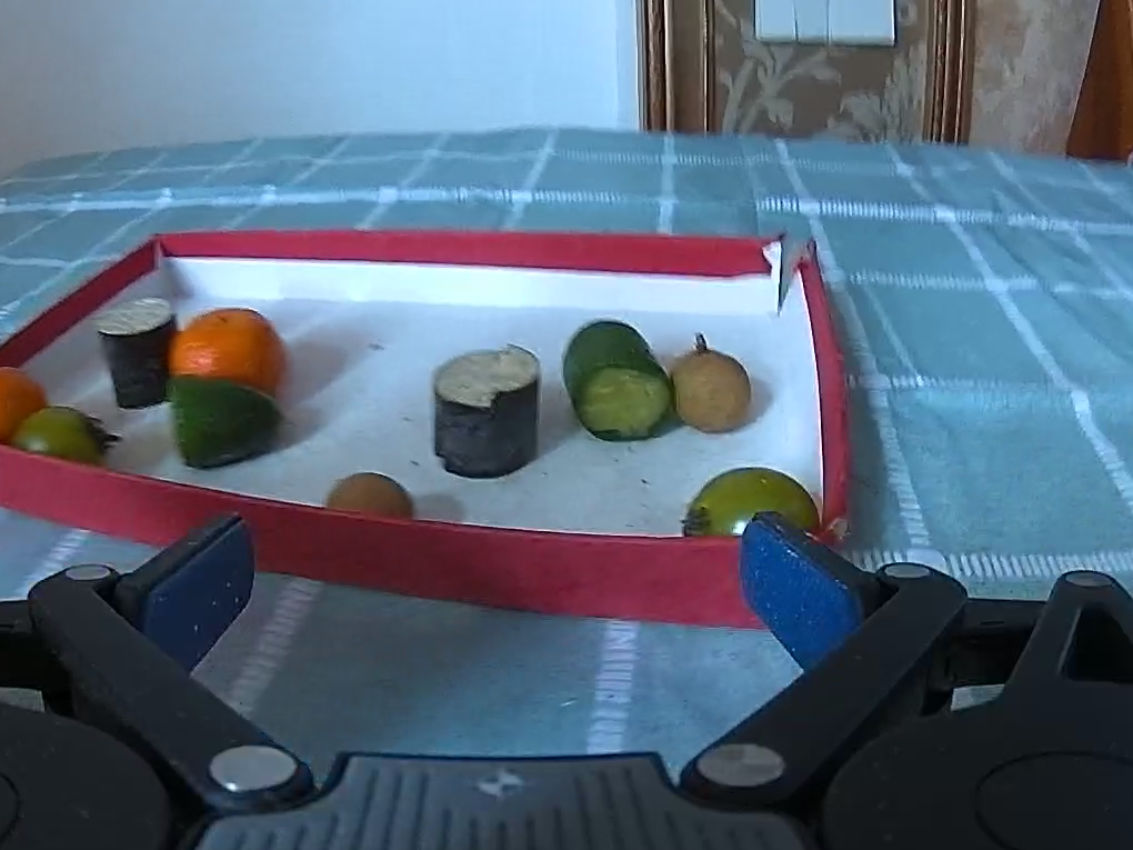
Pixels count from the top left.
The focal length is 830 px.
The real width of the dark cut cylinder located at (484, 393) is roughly 3.2 centimeters.
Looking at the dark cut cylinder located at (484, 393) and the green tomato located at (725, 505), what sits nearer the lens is the green tomato.
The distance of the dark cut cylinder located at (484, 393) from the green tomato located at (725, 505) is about 8.5 centimeters.
